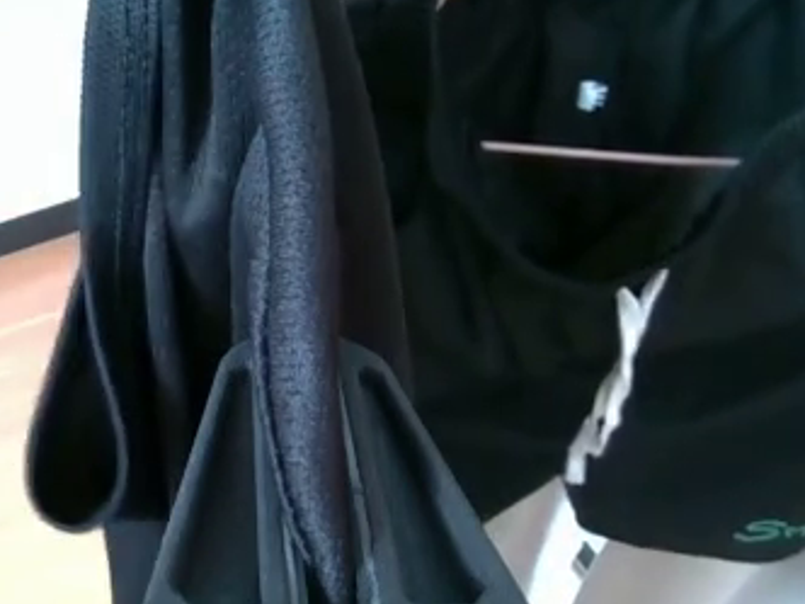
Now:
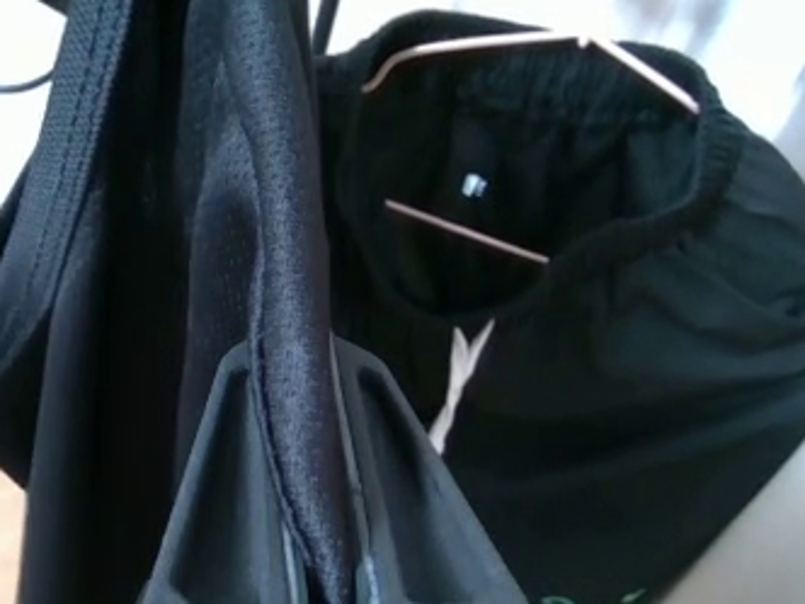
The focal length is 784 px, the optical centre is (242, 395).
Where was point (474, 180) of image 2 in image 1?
[591, 89]
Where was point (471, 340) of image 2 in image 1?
[640, 293]
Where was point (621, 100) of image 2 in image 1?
out of view
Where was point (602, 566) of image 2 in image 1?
out of view
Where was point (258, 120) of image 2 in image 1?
moved
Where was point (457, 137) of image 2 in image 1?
[555, 37]
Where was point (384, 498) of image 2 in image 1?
on the gripper
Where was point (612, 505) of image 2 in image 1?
out of view
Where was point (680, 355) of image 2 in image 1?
out of view
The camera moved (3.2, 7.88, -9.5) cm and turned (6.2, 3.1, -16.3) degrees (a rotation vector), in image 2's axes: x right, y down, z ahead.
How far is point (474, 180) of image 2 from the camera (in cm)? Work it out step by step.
In image 1: (591, 89)
Lens distortion: small
Corrected for the turn = (591, 89) rotated by (-6.2, -3.1, 16.3) degrees = (589, 285)
Parallax in x = 589 − 474 = 115 px
Pixels from centre = 589 − 242 = 347 px
Depth = (focal length × move right − pixels from centre × move ahead) ÷ parallax = (784 × 3.2 − 347 × (-9.5)) ÷ 115 = (2508.8 − (-3296.5)) ÷ 115 = 5805.3 ÷ 115 = 50.5 cm
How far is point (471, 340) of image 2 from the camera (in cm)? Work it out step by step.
In image 1: (640, 293)
Lens distortion: small
Corrected for the turn = (640, 293) rotated by (-6.2, -3.1, 16.3) degrees = (589, 485)
Parallax in y = 485 − 340 = 145 px
Pixels from centre = 485 − 395 = 90 px
Depth = (focal length × move down − pixels from centre × move ahead) ÷ parallax = (784 × 7.88 − 90 × (-9.5)) ÷ 145 = (6177.92 − (-855)) ÷ 145 = 7032.92 ÷ 145 = 48.5 cm
